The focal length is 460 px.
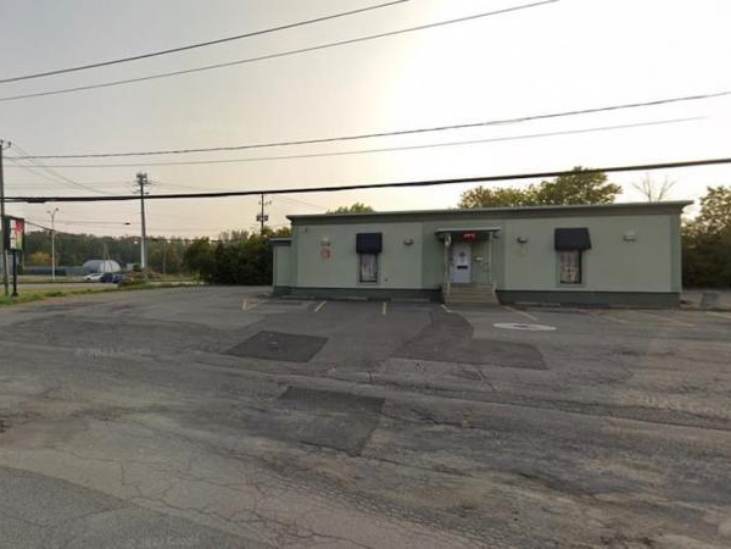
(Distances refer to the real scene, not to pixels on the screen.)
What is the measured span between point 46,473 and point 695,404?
284 inches

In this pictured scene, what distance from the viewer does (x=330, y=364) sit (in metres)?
8.15

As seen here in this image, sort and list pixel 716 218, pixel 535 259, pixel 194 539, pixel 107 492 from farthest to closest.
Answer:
pixel 716 218, pixel 535 259, pixel 107 492, pixel 194 539

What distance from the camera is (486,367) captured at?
309 inches

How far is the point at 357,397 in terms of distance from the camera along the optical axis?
624cm

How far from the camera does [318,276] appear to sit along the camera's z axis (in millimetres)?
21868

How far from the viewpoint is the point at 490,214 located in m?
20.1

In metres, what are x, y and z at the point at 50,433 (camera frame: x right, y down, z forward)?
(-3.25, 1.64, 4.61)

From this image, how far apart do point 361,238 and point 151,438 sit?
55.9 ft

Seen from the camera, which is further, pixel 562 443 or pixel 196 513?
pixel 562 443

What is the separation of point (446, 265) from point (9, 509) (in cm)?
1814

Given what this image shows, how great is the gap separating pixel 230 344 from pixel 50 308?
36.3ft

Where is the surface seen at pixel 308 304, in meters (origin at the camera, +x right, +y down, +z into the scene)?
(-2.25, 1.19, 17.99)

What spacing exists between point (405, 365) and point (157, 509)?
17.6 feet

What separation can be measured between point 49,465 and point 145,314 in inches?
444

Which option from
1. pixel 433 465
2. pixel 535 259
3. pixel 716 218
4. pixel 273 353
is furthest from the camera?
pixel 716 218

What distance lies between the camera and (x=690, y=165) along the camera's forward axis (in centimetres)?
1150

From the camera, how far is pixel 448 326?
39.7 ft

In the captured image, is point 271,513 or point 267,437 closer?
point 271,513

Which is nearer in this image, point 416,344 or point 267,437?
point 267,437

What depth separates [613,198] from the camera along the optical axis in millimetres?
44035

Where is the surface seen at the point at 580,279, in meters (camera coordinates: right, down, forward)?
(9.02, 0.24, 19.36)

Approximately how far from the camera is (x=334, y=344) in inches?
384
